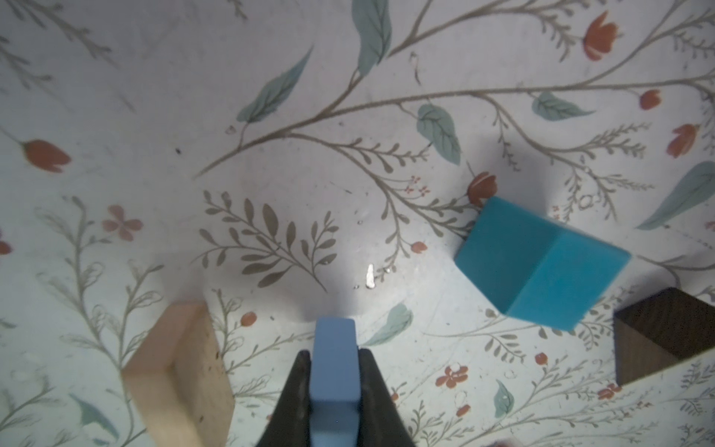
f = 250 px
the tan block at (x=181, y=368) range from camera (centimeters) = 8.2
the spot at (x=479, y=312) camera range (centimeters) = 11.6
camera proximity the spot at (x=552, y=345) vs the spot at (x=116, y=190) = spot at (x=116, y=190)
